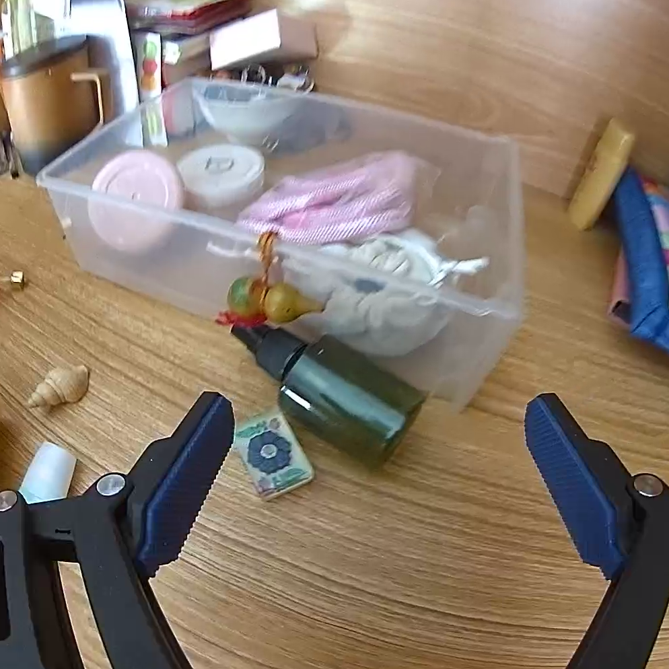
(1) I'm about to grab the dark green bottle near [333, 392]. How wide is it, in inches?
Solution: 1.6
(2) For this photo, is the yellow bottle near [610, 158] or the dark green bottle near [333, 392] closer to the camera?
Solution: dark green bottle
